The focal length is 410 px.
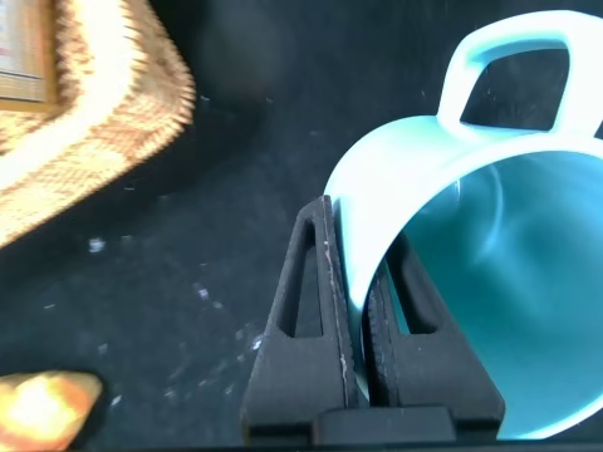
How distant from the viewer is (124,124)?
0.525 feet

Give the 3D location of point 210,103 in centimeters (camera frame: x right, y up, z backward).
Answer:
(-4.3, 5.8, -19.1)

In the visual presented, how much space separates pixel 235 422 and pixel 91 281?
0.327 ft

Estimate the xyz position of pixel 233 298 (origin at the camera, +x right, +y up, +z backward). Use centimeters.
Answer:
(-3.3, -3.5, -19.9)

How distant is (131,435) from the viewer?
0.205 metres

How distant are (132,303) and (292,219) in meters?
0.088

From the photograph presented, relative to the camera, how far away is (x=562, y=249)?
0.118m

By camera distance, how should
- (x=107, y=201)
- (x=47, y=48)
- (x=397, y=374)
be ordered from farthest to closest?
(x=107, y=201) → (x=47, y=48) → (x=397, y=374)

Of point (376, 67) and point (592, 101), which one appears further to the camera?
point (376, 67)

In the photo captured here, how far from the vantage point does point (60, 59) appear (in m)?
0.181

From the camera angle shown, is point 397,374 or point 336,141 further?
point 336,141

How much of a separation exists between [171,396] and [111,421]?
3.4cm

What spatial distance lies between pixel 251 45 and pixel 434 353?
0.544 ft

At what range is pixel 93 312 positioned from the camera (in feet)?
0.657

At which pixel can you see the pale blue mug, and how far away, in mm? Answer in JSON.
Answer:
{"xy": [543, 289], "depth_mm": 123}

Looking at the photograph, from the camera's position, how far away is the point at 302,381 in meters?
0.067

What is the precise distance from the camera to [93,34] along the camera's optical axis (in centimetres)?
18.1

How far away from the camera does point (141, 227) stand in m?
0.196
